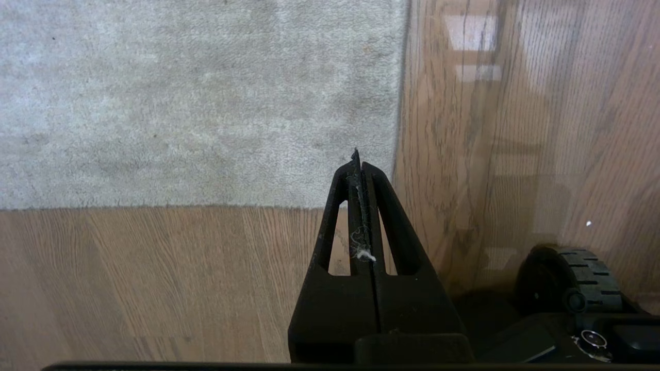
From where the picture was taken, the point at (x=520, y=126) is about 18.0 in away.
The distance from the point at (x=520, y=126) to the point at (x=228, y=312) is 22.3 in.
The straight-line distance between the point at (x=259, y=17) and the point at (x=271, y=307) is 18.3 in.
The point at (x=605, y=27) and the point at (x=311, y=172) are 16.1 in apart.
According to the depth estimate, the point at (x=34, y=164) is 19.7 in from the camera.
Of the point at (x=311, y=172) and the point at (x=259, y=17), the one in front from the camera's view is the point at (x=259, y=17).
